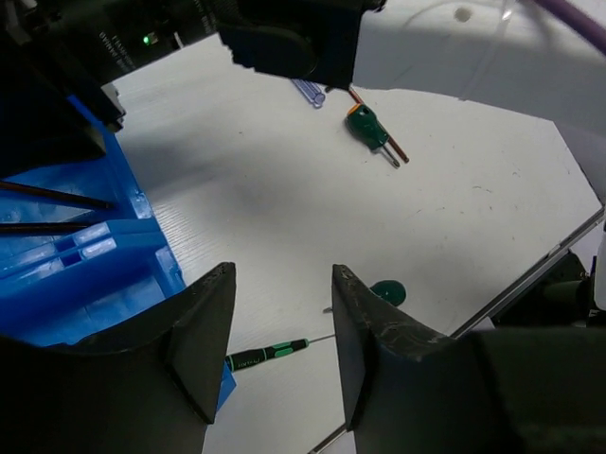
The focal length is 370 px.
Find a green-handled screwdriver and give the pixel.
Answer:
[386, 292]

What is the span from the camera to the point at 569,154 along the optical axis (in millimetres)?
626

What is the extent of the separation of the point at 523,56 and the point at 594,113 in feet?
0.178

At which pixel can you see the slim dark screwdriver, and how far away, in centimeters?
[265,357], 38.3 centimeters

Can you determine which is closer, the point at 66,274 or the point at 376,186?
the point at 66,274

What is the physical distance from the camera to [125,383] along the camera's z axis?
0.058m

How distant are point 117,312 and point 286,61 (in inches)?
11.00

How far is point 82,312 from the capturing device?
0.342 meters

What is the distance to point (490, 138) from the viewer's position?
569mm

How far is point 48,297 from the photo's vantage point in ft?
0.983

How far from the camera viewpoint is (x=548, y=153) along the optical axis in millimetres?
608

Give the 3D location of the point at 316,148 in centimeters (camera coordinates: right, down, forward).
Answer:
(2.6, -10.2, 46.3)

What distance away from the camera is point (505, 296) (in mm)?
514

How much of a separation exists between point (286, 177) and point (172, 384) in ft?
1.232

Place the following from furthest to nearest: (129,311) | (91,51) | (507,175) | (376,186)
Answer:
(507,175)
(376,186)
(129,311)
(91,51)

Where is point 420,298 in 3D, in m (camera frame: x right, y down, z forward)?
(0.158, 0.086, 0.469)

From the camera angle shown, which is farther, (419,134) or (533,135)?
(533,135)

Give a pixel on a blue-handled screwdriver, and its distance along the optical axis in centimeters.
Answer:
(311, 91), 47.2 centimeters

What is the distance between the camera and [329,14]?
0.182 meters

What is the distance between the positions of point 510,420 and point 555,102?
0.719 feet
